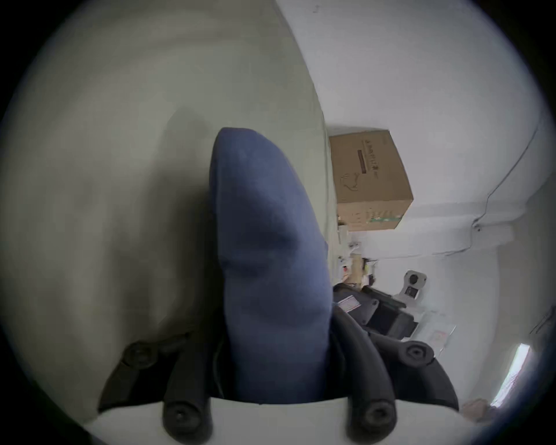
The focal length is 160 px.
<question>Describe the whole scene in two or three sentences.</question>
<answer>A black gripper holds a soft, blue-grey bundle that looks like folded or rolled cloth over a plain, pale greenish surface. To the right are a brown cardboard box, some dark equipment and a thin cable against a whitish background. The view is round and distorted, with dark corners and a bright strip of light at the lower right.</answer>
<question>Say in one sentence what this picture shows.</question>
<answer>A wide-angle view shows a black gripper with a blue-grey, cloth-like bundle between its fingers, next to a pale surface and with a cardboard box in the background.</answer>
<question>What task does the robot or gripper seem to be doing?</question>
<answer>It seems to be handling a folded or rolled piece of blue-grey cloth.</answer>
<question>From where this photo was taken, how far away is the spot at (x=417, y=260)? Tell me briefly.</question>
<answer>Roughly 239.4 cm from the viewpoint.</answer>
